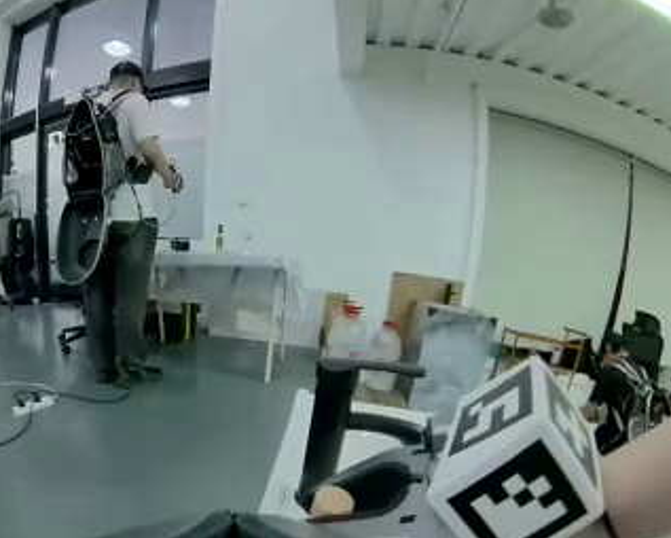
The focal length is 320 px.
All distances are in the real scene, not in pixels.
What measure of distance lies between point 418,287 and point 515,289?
1.048m

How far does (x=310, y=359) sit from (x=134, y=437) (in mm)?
1673

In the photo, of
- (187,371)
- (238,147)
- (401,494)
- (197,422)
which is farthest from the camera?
(238,147)

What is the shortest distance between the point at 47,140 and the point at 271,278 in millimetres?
4071

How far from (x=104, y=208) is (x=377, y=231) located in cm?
224.1

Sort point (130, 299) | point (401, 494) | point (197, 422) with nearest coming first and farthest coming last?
1. point (401, 494)
2. point (197, 422)
3. point (130, 299)

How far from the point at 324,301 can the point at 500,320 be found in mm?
1759

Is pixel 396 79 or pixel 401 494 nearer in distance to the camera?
pixel 401 494

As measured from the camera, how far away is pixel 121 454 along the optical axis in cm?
88.3

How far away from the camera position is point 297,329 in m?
2.989

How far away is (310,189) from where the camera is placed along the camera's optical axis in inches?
117.75

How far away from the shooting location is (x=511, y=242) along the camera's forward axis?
3.192m

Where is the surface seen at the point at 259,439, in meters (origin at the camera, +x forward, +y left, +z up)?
(1.246, 0.306, -0.744)

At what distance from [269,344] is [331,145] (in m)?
1.915

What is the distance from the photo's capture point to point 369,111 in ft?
9.753

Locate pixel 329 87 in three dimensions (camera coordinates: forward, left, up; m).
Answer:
(2.955, -0.012, 1.652)

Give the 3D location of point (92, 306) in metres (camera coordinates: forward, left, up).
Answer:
(1.400, 1.293, -0.140)

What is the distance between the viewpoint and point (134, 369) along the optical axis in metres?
1.499

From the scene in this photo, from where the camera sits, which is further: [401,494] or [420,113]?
[420,113]

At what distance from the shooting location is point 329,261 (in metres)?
3.019

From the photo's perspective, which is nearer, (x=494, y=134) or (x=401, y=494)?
(x=401, y=494)

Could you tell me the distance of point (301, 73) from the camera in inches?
115.85

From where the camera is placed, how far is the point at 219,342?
2624 millimetres
